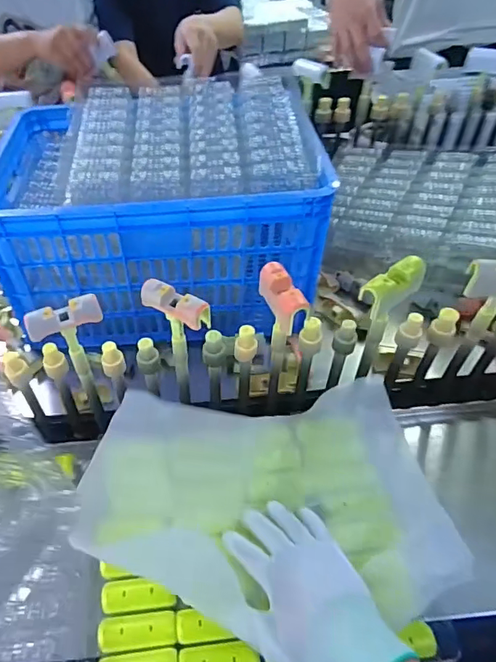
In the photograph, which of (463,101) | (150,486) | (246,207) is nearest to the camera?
(150,486)

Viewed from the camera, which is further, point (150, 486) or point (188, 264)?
point (188, 264)

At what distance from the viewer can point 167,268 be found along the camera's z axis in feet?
2.21

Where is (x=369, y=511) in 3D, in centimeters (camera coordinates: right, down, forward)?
(13.3, 20.4, 56.2)

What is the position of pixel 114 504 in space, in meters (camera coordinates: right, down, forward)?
(-0.152, 0.194, 0.513)

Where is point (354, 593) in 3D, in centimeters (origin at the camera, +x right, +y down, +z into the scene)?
(9.4, 24.2, 45.7)

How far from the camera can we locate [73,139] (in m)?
0.67

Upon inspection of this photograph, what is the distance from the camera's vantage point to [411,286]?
0.53m

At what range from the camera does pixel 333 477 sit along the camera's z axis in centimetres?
58.6

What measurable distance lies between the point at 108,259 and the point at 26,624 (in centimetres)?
44.1

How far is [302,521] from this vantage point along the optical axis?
51.7cm

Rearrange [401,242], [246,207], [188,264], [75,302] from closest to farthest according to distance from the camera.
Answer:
[75,302] → [246,207] → [188,264] → [401,242]

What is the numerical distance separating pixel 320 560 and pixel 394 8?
142.5cm

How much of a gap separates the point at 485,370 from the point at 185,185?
47.2 cm

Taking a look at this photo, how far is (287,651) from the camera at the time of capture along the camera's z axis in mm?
430

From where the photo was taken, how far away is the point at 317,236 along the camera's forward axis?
665mm

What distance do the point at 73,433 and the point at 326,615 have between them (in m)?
0.37

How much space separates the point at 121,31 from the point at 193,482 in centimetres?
128.9

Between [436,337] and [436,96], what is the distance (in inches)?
26.46

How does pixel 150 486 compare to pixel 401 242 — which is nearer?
pixel 150 486

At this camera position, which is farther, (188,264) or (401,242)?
(401,242)

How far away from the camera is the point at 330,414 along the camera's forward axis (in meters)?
0.59

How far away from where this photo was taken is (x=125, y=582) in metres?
0.48
